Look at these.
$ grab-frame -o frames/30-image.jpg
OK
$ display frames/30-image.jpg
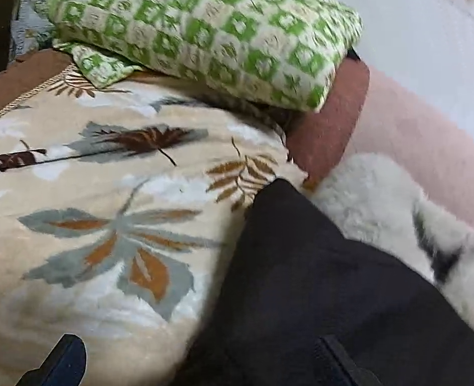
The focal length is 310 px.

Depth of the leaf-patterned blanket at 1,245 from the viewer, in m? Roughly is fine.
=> 0.18 m
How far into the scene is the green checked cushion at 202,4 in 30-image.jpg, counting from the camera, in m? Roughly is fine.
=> 0.38 m
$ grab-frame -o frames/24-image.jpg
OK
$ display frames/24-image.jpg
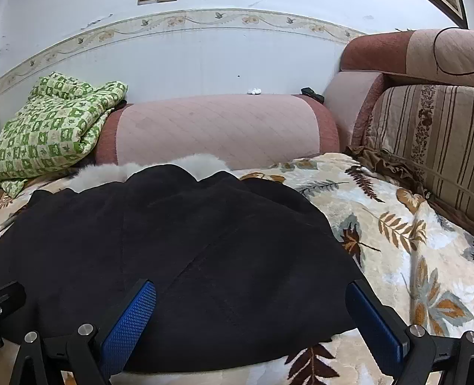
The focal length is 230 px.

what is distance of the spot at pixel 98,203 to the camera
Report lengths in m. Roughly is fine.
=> 0.21 m
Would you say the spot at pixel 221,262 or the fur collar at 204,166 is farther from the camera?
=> The fur collar at 204,166
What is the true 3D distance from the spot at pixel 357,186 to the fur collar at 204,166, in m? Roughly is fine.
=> 0.37 m
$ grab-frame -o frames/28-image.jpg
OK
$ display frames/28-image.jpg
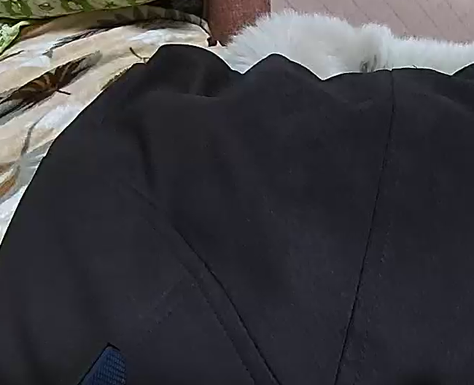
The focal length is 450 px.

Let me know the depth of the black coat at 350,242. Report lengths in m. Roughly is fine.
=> 0.15 m
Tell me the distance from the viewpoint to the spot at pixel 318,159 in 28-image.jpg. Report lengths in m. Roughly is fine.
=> 0.18 m
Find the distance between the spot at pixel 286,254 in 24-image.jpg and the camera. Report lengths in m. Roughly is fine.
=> 0.19 m
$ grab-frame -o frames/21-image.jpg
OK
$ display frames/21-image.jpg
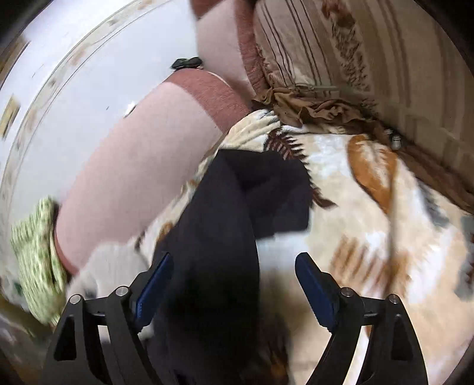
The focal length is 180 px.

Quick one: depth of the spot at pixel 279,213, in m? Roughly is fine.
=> 0.24 m
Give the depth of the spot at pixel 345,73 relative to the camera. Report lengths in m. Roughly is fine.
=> 0.20 m
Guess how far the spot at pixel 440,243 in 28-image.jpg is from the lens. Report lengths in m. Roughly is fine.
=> 0.15 m
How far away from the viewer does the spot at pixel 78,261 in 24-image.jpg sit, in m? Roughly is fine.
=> 0.16 m
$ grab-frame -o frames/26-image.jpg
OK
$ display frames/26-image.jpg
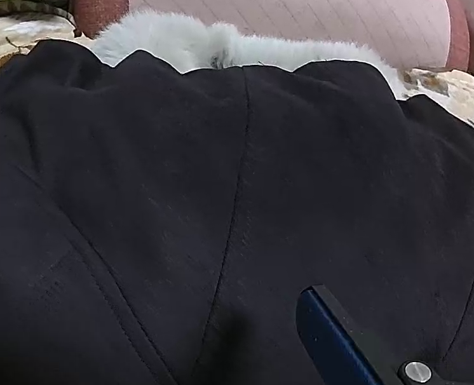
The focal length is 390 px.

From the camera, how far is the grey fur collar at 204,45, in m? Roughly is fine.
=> 0.35 m
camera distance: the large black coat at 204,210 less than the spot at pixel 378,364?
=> No
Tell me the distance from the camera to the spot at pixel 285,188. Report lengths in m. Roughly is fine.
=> 0.18 m
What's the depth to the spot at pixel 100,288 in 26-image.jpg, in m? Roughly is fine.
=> 0.14 m
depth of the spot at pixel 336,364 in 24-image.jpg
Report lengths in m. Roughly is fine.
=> 0.15 m
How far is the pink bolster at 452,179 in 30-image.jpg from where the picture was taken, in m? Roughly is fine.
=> 0.46 m
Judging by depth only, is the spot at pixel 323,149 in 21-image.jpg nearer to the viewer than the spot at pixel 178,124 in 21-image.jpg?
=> Yes
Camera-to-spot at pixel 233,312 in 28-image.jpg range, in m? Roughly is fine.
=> 0.15 m
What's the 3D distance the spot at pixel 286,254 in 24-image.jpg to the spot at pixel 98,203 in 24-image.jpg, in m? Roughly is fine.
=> 0.20 m
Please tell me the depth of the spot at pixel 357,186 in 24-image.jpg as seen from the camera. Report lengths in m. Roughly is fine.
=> 0.51 m
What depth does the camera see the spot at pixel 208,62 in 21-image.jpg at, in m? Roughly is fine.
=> 0.43 m
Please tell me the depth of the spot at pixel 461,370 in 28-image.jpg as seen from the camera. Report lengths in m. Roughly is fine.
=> 0.13 m
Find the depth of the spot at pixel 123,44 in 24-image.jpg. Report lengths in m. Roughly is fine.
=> 0.70 m
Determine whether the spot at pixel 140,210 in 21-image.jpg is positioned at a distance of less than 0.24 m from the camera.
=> No
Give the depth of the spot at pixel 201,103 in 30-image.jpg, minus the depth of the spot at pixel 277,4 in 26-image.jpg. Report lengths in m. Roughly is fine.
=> -0.10 m
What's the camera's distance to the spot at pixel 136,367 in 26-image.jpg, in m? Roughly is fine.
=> 0.14 m
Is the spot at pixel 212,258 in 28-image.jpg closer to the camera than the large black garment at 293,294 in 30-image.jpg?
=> Yes
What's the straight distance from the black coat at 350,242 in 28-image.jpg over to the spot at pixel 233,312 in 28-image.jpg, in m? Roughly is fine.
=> 0.05 m
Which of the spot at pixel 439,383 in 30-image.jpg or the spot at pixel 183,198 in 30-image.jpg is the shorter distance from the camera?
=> The spot at pixel 439,383 in 30-image.jpg
